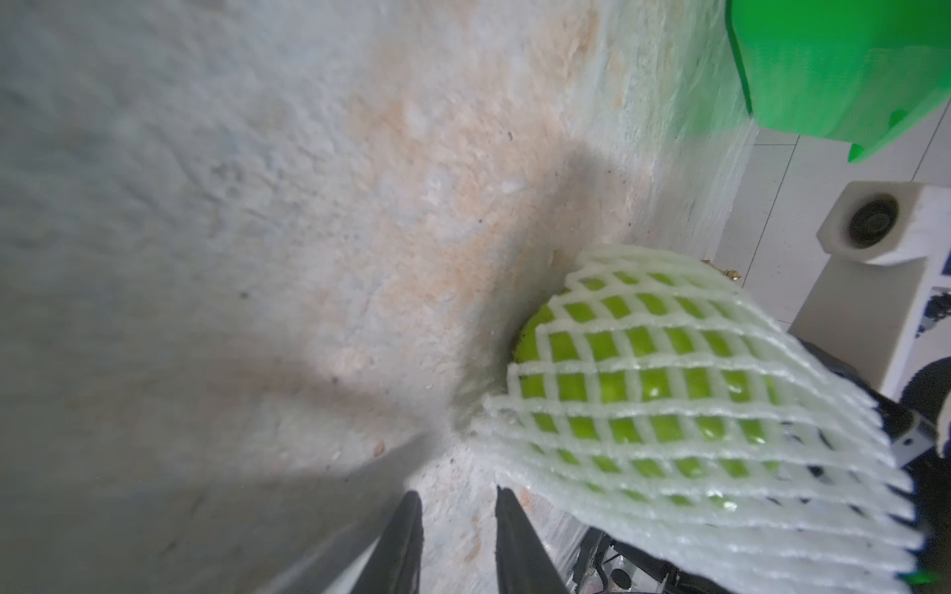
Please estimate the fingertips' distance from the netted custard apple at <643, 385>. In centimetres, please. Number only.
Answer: 5.7
